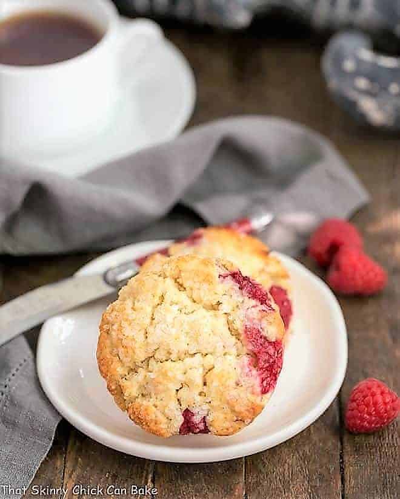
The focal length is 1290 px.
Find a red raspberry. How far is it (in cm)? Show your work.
Pixel: (356, 273)
Opposite edges: (331, 264), (385, 283)
Size in the image = sqrt((385 - 331)^2 + (283 - 264)^2) = 57 px
Real size ≈ 2.9 cm
Distance from the camera = focal length * real size / size in the image = 1290 * 2.9 / 57 = 65.6 cm
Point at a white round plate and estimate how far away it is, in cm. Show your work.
Pixel: (262, 434)
Opposite edges: (42, 383), (345, 369)
Size in the image = sqrt((345 - 42)^2 + (383 - 369)^2) = 303 px
Real size ≈ 13.7 cm
Distance from the camera = focal length * real size / size in the image = 1290 * 13.7 / 303 = 58.3 cm
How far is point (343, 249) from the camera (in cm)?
65.4
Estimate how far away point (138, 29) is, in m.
0.711
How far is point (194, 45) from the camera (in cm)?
81.7
